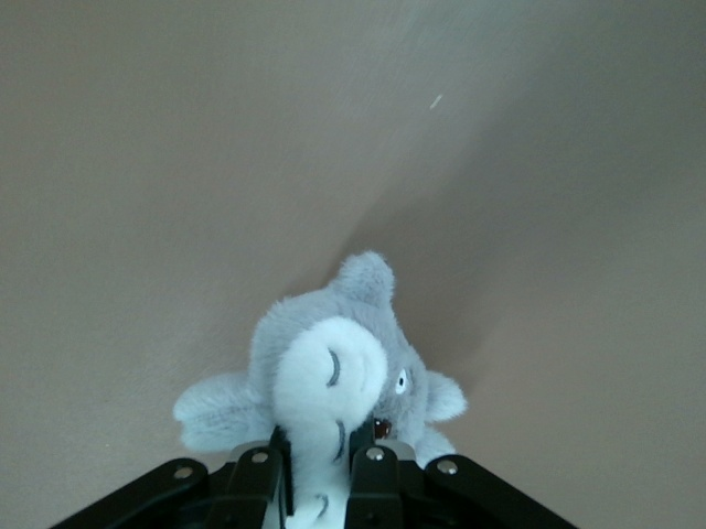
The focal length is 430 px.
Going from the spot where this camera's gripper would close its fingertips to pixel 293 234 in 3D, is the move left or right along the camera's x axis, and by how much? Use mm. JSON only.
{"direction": "left", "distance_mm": 21}

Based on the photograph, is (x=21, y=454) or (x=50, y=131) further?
(x=21, y=454)

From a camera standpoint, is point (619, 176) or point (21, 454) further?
point (21, 454)

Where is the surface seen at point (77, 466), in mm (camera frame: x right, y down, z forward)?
(-155, 112, 235)

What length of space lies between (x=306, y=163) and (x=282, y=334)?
0.349 feet

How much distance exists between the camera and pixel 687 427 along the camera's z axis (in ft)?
0.752

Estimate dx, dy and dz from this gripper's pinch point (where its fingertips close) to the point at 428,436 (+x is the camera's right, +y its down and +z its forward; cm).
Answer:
(4.2, 1.4, 2.0)

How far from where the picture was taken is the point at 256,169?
0.709 ft

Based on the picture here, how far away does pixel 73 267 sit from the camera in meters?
0.223

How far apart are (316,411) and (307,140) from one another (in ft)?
0.450

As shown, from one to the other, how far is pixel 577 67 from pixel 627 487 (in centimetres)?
22.6

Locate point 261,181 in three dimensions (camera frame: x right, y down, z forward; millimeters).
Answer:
(-48, -43, 217)

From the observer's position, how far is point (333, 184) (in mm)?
217

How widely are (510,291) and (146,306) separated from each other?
19.1cm

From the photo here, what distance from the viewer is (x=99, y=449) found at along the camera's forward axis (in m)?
0.234

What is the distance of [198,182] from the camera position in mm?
217

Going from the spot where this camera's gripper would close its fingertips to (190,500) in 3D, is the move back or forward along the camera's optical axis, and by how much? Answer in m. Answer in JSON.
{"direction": "back", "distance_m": 0.059}

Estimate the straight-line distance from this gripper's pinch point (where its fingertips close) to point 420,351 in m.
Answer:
0.077

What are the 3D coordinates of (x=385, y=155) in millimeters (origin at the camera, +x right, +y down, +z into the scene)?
(15, -56, 215)

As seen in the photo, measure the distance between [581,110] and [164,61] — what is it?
20.9 cm

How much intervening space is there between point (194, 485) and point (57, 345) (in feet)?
0.563

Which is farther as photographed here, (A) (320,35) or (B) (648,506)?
(B) (648,506)

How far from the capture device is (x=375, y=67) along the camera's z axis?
210 millimetres

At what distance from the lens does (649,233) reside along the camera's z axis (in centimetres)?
21.7

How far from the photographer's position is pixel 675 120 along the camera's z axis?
0.210 metres
